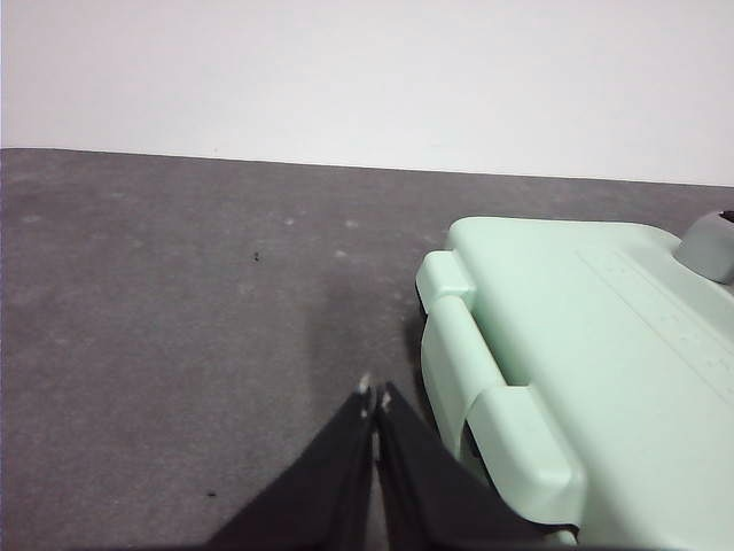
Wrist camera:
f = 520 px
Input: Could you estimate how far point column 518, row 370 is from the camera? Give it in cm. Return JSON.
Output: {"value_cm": 22.8}
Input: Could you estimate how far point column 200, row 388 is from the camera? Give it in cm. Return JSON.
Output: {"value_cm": 31.2}
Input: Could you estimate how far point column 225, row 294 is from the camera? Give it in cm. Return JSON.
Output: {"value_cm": 40.4}
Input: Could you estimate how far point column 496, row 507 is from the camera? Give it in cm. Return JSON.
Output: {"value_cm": 7.2}
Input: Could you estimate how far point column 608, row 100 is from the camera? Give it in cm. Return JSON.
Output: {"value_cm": 72.7}
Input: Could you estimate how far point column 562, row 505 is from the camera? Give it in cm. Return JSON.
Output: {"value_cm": 17.9}
